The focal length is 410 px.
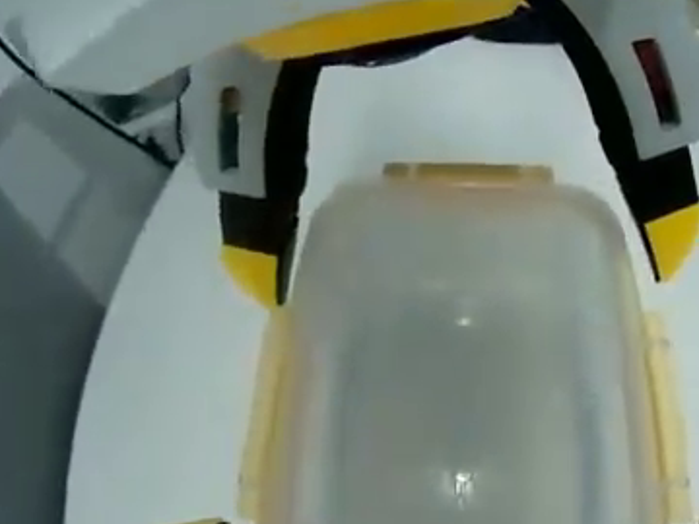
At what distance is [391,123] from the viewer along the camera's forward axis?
29.7 cm

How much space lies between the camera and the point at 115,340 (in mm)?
240

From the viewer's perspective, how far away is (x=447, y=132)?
0.277 metres

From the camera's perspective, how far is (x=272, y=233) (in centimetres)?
12.8

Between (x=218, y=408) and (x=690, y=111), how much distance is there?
0.725 feet

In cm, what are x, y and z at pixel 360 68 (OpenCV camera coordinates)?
(0.0, -18.5, 36.6)

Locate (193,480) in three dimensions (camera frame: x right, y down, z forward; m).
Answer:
(-0.085, 0.101, 0.174)

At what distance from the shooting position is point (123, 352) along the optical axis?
0.233m

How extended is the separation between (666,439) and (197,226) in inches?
12.08

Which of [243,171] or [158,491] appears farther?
[158,491]

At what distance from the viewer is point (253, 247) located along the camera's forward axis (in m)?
0.134

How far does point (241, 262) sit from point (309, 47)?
102 millimetres

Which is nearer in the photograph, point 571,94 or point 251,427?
point 251,427

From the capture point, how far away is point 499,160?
0.823 feet

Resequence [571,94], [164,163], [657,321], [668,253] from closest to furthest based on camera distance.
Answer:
[668,253]
[657,321]
[571,94]
[164,163]

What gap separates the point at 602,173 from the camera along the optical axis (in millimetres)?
229

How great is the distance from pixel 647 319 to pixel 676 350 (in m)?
0.023

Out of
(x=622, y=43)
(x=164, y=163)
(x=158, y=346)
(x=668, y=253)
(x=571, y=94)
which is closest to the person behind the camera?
(x=622, y=43)

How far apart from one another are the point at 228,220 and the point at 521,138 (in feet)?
0.712

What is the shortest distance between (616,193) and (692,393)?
13.5 cm

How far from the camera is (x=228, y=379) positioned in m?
0.201

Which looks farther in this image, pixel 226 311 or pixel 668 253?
pixel 226 311

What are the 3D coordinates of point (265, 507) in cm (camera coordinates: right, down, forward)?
(-4.3, 10.2, 15.4)
